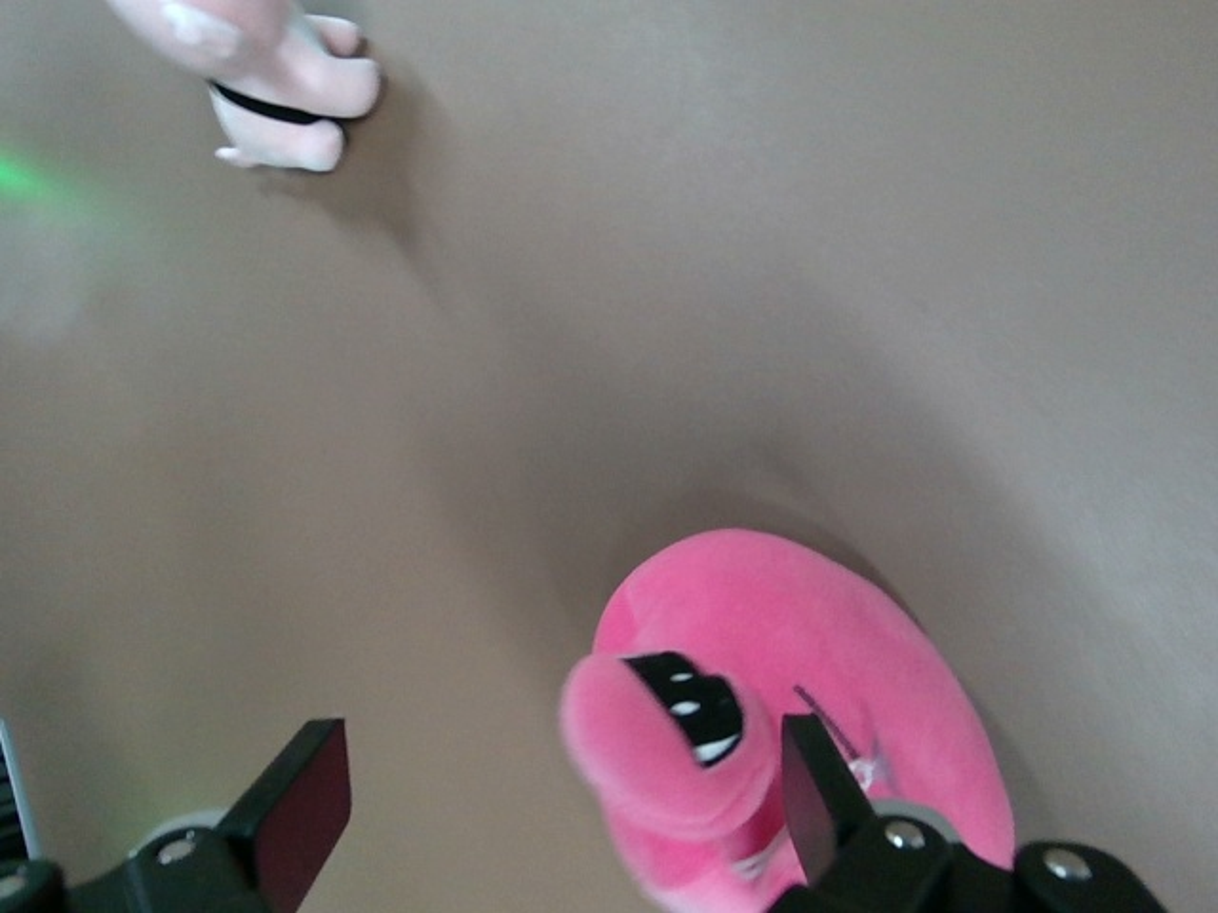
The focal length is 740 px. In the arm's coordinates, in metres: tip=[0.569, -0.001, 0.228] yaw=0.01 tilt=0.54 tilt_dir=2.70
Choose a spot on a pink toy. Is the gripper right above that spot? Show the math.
Pink toy: pixel (733, 632)
Going straight down, the gripper lands at: (659, 687)
Gap right in the image ≈ 0.004 m
Gap up in the image ≈ 0.009 m
Image right, in the arm's axes = (cos(yaw), sin(yaw)) = (cos(0.01), sin(0.01)) = (1.000, 0.010)
Image up, in the arm's axes = (-sin(yaw), cos(yaw)) = (-0.010, 1.000)
Move = gap right · image right + gap up · image up = 0.004 · (1.000, 0.010) + 0.009 · (-0.010, 1.000) = (0.004, 0.009) m
Target = tip + move = (0.569, -0.001) + (0.004, 0.009) = (0.573, 0.008) m
Length of the move = √(0.004² + 0.009²) = 0.010 m
Lined up (within 0.02 m)? 0.010 < 0.02, so yes
